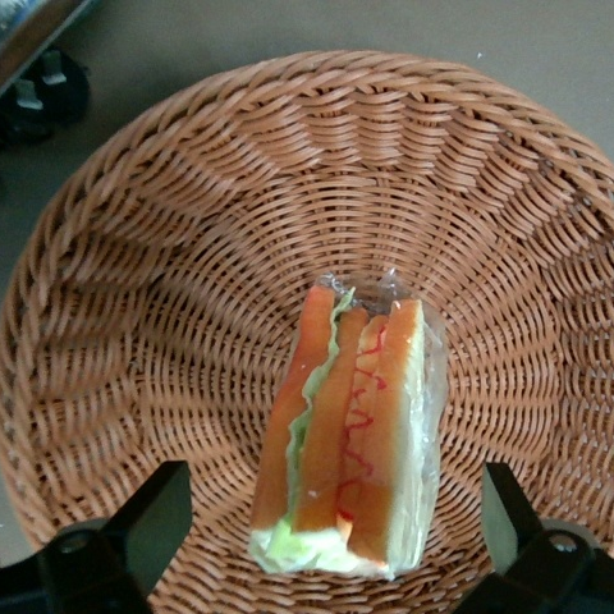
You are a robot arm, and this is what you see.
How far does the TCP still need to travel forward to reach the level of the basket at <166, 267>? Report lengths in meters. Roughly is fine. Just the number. 0.08
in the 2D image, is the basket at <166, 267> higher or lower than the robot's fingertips higher
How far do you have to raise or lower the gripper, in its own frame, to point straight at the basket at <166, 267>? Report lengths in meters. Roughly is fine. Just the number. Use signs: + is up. 0.06
